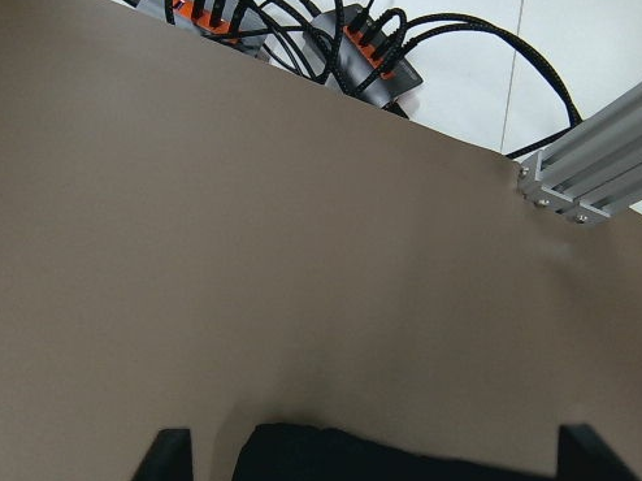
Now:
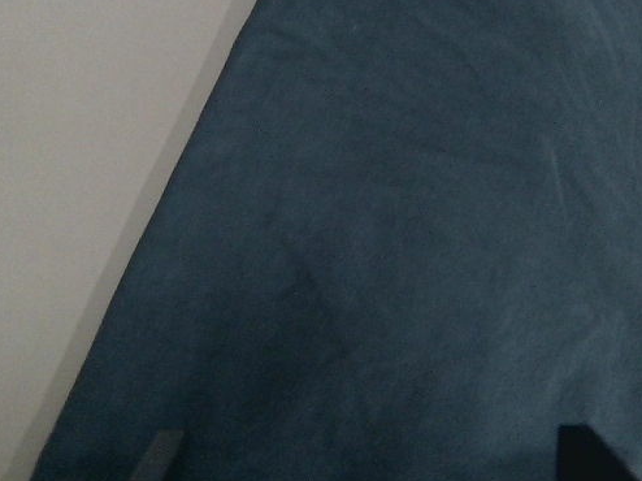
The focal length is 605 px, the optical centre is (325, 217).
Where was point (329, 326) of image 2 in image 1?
out of view
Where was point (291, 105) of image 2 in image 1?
out of view
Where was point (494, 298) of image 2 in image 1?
out of view
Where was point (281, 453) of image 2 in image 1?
out of view
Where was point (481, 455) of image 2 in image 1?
out of view
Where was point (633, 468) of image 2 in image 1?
out of view
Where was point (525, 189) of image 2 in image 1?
out of view
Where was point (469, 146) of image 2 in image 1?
out of view
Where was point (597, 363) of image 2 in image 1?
out of view
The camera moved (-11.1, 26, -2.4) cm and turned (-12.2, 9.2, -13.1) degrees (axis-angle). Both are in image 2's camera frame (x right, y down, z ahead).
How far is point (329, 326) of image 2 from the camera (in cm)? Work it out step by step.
In image 1: out of view, so can't triangulate
Estimated depth ~ 23.1 cm
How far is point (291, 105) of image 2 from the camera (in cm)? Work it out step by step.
In image 1: out of view, so can't triangulate
Estimated depth ~ 24.3 cm
